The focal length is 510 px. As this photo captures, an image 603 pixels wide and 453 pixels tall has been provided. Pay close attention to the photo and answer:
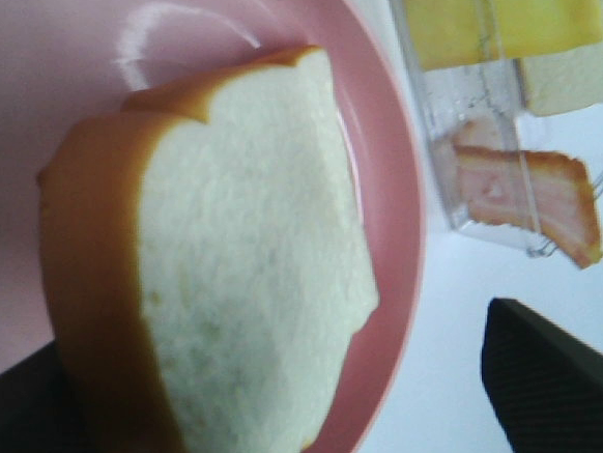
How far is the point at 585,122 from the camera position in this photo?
1.076 ft

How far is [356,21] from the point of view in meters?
0.18

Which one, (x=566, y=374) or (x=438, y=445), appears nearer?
(x=566, y=374)

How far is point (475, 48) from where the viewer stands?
220mm

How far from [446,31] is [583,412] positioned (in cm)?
18.8

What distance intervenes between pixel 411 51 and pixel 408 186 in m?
0.08

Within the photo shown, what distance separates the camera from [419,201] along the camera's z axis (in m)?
0.21

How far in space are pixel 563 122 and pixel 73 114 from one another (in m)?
0.31

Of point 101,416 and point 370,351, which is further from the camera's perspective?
point 370,351

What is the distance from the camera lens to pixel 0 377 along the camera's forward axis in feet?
0.28

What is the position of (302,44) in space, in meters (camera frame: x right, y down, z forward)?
(0.000, -0.067, 0.186)

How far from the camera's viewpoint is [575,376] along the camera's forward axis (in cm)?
8.6

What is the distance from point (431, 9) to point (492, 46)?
35mm

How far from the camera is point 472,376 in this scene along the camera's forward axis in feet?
1.04

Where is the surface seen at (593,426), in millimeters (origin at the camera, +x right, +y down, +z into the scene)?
(45, 31, 81)

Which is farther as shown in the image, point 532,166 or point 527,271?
point 527,271

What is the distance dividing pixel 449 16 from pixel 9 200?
18.6 cm

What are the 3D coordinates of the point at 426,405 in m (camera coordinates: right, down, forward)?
(0.069, 0.099, 0.288)

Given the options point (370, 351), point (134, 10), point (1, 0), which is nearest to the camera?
point (1, 0)

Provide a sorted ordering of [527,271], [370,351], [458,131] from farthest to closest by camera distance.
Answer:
1. [527,271]
2. [458,131]
3. [370,351]

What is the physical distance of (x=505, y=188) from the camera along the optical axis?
24.5 cm

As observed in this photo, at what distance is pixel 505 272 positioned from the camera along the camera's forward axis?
335 millimetres

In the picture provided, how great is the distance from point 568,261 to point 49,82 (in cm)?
38.3
